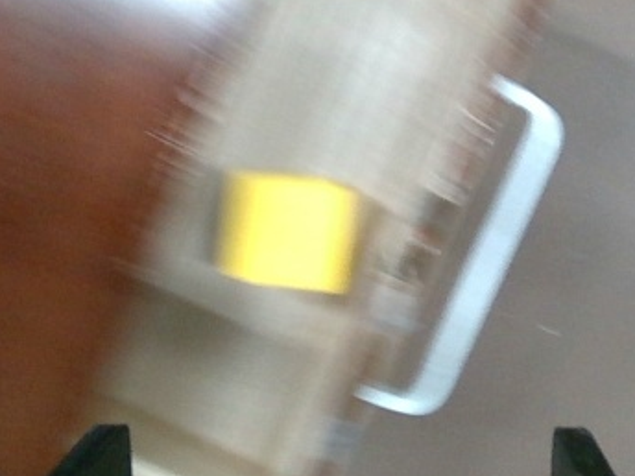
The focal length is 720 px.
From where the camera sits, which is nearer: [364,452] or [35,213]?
[35,213]

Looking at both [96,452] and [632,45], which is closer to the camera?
[96,452]

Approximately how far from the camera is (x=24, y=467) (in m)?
0.32

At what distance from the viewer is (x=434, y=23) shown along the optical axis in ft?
1.16

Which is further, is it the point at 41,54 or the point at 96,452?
the point at 41,54

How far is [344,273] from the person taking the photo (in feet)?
1.12

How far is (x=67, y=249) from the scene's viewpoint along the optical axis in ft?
1.01

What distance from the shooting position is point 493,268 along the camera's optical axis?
18.90 inches

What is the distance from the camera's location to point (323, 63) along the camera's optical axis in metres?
0.37

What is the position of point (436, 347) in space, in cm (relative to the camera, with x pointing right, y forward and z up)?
(8.2, 49.1, -7.5)

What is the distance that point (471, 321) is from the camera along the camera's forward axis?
1.595ft

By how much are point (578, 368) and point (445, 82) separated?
23.6 centimetres

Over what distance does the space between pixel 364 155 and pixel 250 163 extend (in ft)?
0.20

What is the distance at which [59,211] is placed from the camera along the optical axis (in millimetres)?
308

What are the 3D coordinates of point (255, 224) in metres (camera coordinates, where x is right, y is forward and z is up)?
(-0.029, 0.345, 0.007)

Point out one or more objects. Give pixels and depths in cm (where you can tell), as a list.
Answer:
- block [287, 231]: 34.1 cm
- handle [501, 242]
- drawer [346, 19]

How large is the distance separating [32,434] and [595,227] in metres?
0.35

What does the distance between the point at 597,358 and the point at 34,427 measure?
1.128 feet
